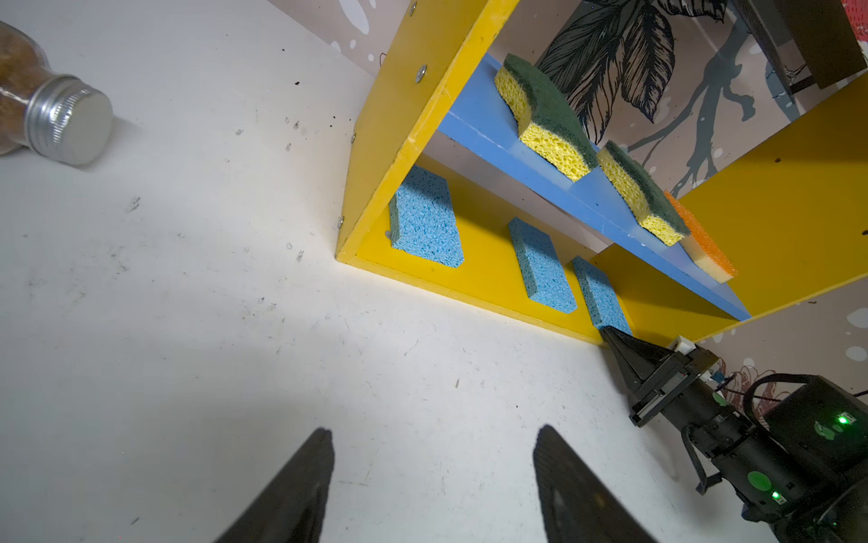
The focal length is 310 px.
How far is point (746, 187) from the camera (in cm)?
43.7
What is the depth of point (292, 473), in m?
0.073
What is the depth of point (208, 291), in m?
0.186
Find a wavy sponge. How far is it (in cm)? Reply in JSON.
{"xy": [549, 127], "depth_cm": 20.8}
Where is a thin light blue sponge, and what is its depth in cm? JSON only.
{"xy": [604, 308], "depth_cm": 44.0}
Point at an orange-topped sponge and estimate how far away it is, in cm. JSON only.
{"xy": [703, 251], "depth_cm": 35.5}
